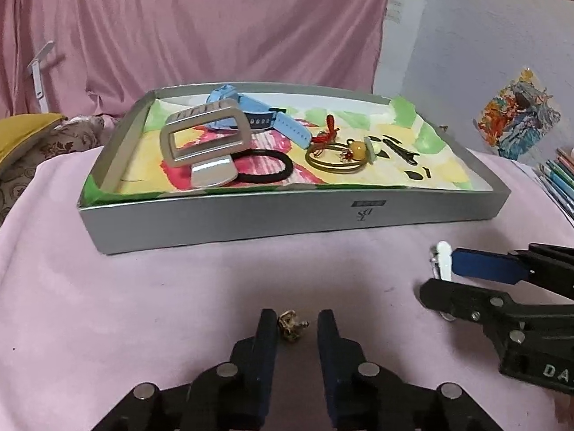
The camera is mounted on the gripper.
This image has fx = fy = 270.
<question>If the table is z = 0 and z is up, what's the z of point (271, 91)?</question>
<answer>around 0.7 inches</answer>
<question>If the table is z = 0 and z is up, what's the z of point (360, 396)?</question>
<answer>around 1.6 inches</answer>
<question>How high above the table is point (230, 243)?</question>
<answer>around 0.0 inches</answer>
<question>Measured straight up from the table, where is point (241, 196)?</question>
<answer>around 1.4 inches</answer>
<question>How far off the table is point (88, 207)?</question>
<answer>around 1.5 inches</answer>
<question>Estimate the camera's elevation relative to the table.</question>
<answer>around 4.7 inches</answer>
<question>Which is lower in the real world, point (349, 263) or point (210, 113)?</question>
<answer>point (349, 263)</answer>
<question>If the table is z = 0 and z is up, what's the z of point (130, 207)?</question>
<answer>around 1.4 inches</answer>
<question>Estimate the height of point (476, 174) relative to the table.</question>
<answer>around 0.8 inches</answer>
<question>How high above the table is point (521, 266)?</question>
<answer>around 1.4 inches</answer>
